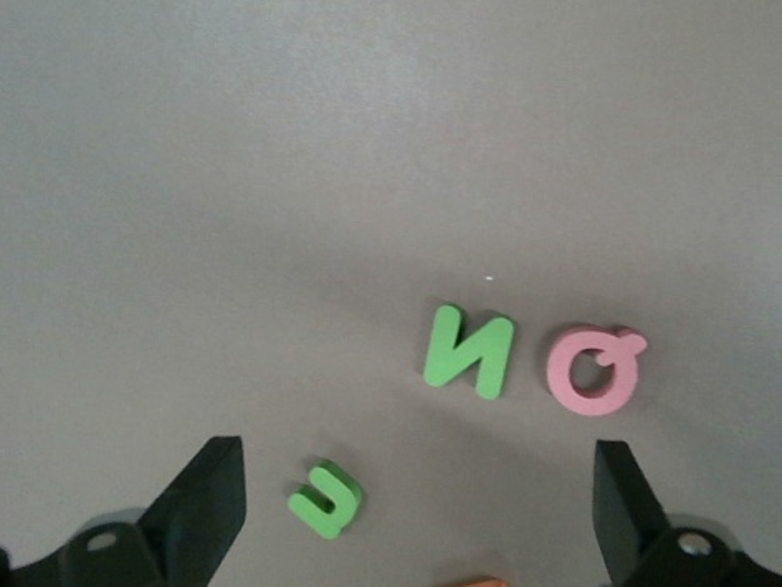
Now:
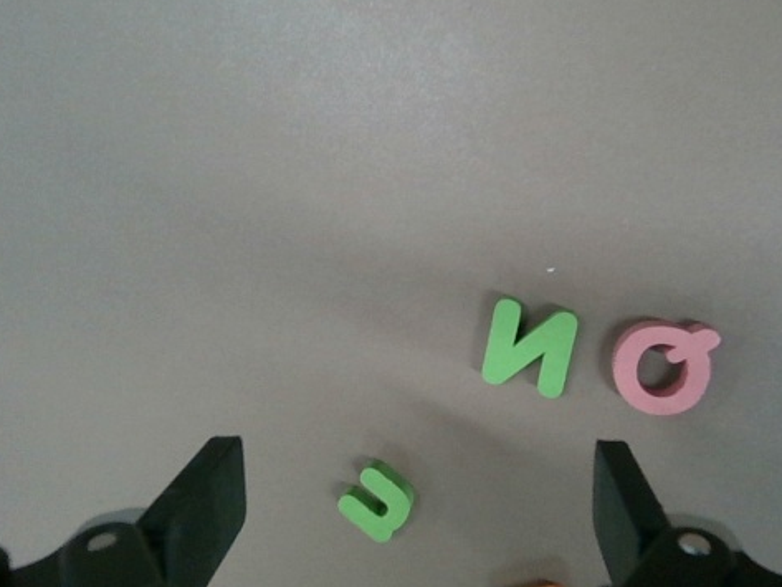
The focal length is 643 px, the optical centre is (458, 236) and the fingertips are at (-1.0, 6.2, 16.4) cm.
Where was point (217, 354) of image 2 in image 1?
[185, 357]
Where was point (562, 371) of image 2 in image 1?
[499, 374]
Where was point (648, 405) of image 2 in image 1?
[580, 406]
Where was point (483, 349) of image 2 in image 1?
[425, 353]
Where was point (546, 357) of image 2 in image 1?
[484, 361]
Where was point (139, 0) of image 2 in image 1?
[128, 12]
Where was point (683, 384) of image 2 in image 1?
[612, 386]
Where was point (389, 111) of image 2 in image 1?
[338, 128]
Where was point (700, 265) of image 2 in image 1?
[628, 274]
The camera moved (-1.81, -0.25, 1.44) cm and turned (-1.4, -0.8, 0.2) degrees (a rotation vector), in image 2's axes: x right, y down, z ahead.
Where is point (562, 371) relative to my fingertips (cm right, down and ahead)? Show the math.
In image 1: (499, 374)
Lens distortion: small
Without the rotation = (499, 374) rotated by (1.4, 0.8, -0.2) degrees = (508, 358)
Disparity in x = 508 − 562 = -54 px
Pixels from centre = 508 − 458 = 50 px
Depth = (focal length × move right − pixels from centre × move ahead) ÷ disparity = (643 × (-1.81) − 50 × 1.44) ÷ (-54) = (-1163.83 − 72) ÷ (-54) = -1235.83 ÷ (-54) = 22.9 cm
Right of the camera = (x − centre x) × depth ÷ focal length = (562 − 458) × 22.9 ÷ 643 = 3.7 cm
Down from the camera = (y − centre y) × depth ÷ focal length = (371 − 236) × 22.9 ÷ 643 = 4.8 cm
Offset = (right, down, depth) − fingertips = (3.7, 4.8, 22.9) − (-1.0, 6.2, 16.4) = (4.7, -1.4, 6.5) cm
Between the fingers? no
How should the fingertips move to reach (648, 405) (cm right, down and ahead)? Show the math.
In image 1: (580, 406)
Lens distortion: small
Without the rotation = (580, 406) rotated by (1.4, 0.8, -0.2) degrees = (589, 389)
Disparity in x = 589 − 648 = -59 px
Pixels from centre = 589 − 458 = 131 px
Depth = (focal length × move right − pixels from centre × move ahead) ÷ disparity = (643 × (-1.81) − 131 × 1.44) ÷ (-59) = (-1163.83 − 188.64) ÷ (-59) = -1352.47 ÷ (-59) = 22.9 cm
Right of the camera = (x − centre x) × depth ÷ focal length = (648 − 458) × 22.9 ÷ 643 = 6.8 cm
Down from the camera = (y − centre y) × depth ÷ focal length = (405 − 236) × 22.9 ÷ 643 = 6.0 cm
Offset = (right, down, depth) − fingertips = (6.8, 6.0, 22.9) − (-1.0, 6.2, 16.4) = (7.8, -0.2, 6.5) cm
Between the fingers? no
